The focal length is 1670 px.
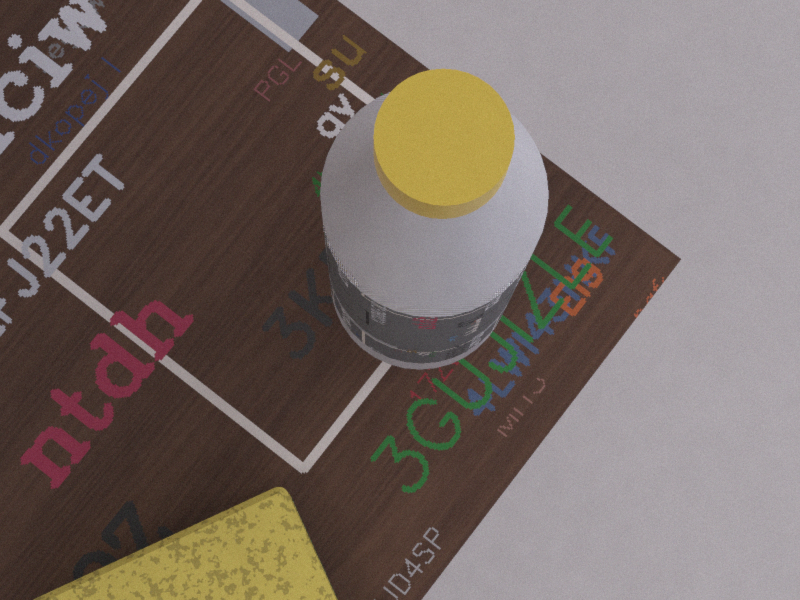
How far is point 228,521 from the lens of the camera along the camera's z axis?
18.94 inches

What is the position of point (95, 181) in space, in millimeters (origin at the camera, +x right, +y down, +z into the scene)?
(-96, -37, 526)

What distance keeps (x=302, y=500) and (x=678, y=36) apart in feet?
3.34

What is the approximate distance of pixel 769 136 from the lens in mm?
1434

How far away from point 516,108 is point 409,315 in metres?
1.03

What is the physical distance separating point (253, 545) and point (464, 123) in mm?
175

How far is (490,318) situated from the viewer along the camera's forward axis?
0.46 m

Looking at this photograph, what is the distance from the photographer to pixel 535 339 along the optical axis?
1.707 ft

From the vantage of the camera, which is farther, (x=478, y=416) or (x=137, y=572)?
(x=478, y=416)

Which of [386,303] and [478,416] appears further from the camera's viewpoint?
[478,416]

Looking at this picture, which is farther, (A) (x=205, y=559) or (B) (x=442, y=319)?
(A) (x=205, y=559)

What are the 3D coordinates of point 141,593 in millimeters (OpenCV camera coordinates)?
(-74, 84, 477)

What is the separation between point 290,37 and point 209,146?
4.4cm

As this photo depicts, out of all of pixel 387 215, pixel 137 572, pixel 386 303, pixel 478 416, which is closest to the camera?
pixel 387 215

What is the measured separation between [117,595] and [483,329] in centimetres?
12.9

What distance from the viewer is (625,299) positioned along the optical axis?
1.716 ft

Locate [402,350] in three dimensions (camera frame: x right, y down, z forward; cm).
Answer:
(0.1, 1.5, 48.1)

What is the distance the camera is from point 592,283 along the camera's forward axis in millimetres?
524

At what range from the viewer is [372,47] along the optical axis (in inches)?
21.07

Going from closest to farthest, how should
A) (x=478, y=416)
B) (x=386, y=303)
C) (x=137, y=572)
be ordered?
1. (x=386, y=303)
2. (x=137, y=572)
3. (x=478, y=416)

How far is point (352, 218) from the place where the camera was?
1.280 feet

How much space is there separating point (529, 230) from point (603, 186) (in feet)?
3.41

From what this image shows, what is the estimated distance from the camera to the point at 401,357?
1.625 ft
